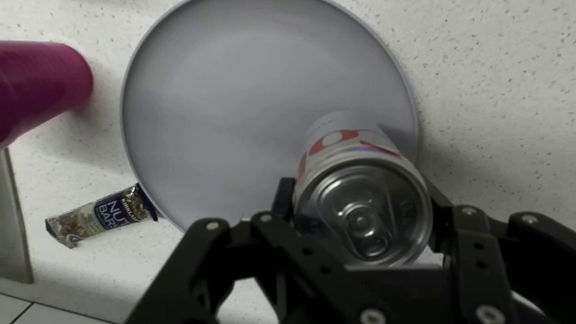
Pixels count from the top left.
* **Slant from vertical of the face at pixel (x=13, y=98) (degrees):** 12
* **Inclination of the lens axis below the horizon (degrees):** 63
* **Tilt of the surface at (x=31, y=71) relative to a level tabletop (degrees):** 83
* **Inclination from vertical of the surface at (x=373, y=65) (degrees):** 75
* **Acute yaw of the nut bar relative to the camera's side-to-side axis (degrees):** 24
